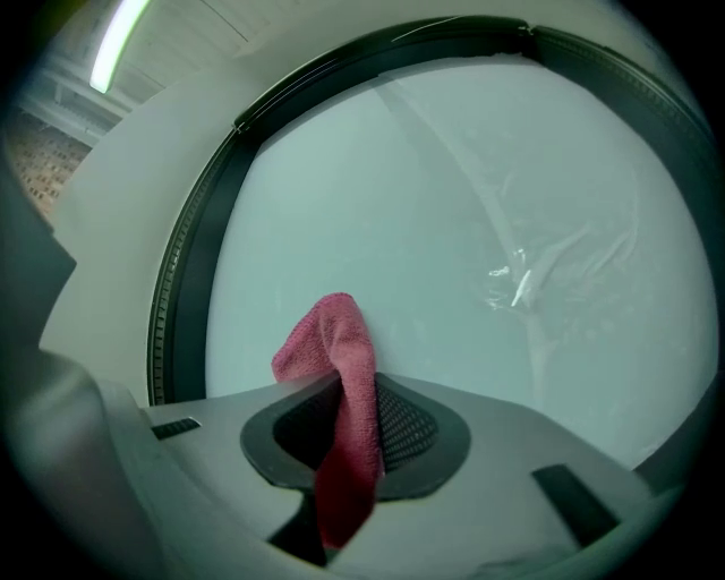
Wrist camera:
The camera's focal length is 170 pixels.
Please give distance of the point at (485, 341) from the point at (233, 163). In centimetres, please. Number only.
55.5

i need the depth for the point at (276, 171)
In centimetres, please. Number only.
26.0

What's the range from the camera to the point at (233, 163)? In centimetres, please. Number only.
30.5

